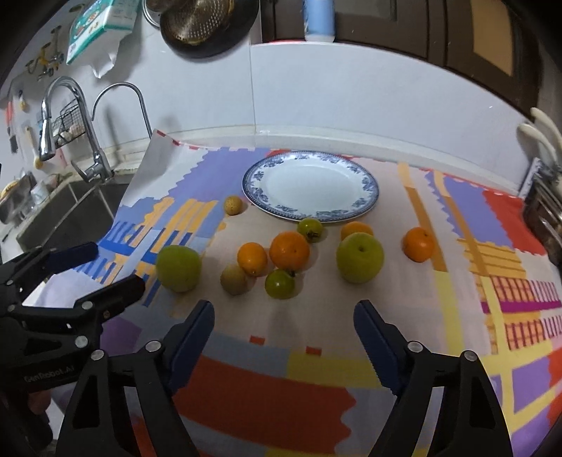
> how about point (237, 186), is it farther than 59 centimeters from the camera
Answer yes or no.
No
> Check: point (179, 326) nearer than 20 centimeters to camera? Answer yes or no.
Yes
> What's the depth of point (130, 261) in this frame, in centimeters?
23.9 centimeters
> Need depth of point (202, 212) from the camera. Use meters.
0.304 meters
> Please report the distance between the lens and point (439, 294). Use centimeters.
19.4 centimeters
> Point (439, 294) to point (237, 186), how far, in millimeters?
334 millimeters
